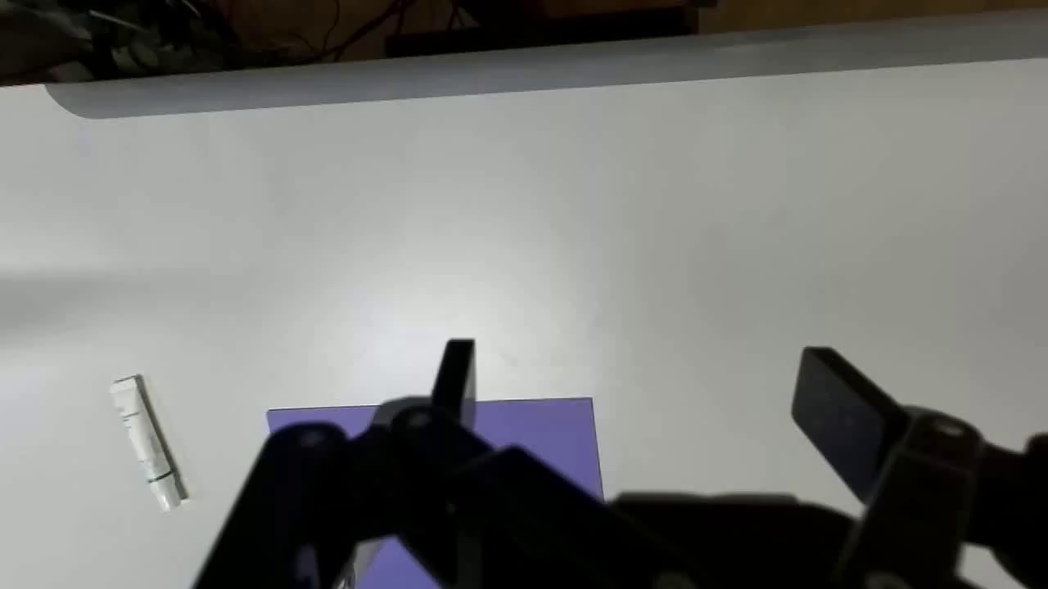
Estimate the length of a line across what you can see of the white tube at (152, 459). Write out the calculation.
Physical span ≈ 14.4 cm
Edges: (123, 379), (170, 509)
Span in pixels = √((170 − 123)² + (509 − 379)²) = 138 px
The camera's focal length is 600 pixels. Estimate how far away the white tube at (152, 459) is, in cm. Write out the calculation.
Distance = focal length × physical span ÷ span in pixels = 600 × 14.4 ÷ 138 = 62.6 cm
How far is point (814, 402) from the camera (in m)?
0.152
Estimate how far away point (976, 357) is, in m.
0.484
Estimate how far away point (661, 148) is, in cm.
48.6
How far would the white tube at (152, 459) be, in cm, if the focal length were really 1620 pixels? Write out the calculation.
Distance = focal length × physical span ÷ span in pixels = 1620 × 14.4 ÷ 138 = 169.0 cm
